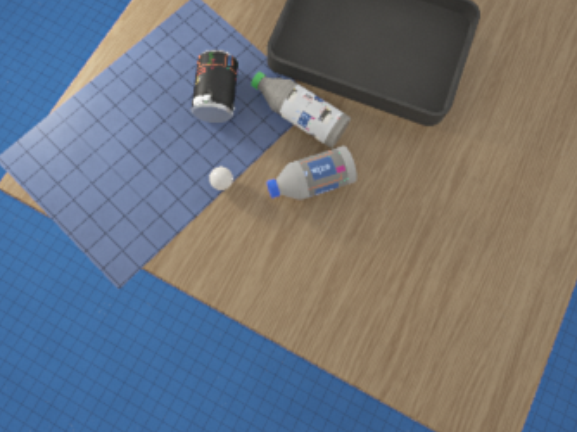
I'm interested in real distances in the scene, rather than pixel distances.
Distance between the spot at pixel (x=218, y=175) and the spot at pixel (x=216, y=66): 19 centimetres
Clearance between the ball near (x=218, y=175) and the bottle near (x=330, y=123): 14 centimetres
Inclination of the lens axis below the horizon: 74 deg
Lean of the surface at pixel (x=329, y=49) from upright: 90 deg
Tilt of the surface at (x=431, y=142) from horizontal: 0 deg
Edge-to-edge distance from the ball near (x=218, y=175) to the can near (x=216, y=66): 9 centimetres
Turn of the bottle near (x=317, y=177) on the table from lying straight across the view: 20 deg
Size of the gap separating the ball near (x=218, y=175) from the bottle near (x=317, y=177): 6 centimetres
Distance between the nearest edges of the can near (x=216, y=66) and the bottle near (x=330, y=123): 3 centimetres
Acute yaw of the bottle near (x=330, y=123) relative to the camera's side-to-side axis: 34 deg
